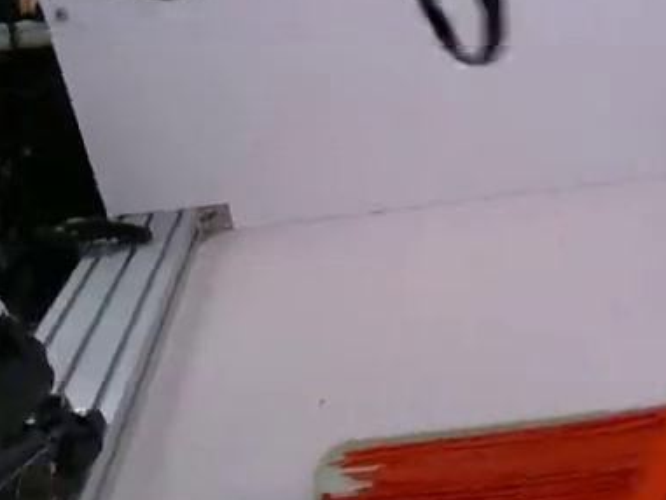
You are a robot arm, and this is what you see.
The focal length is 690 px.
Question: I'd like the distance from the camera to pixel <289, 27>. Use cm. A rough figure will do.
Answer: 79 cm

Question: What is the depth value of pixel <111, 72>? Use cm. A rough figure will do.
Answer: 82 cm

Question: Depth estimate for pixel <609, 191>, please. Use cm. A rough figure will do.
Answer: 87 cm

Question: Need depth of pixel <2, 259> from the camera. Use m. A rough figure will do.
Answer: 2.09 m

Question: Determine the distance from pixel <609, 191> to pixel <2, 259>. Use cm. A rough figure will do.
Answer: 181 cm

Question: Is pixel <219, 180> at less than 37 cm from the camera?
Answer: No

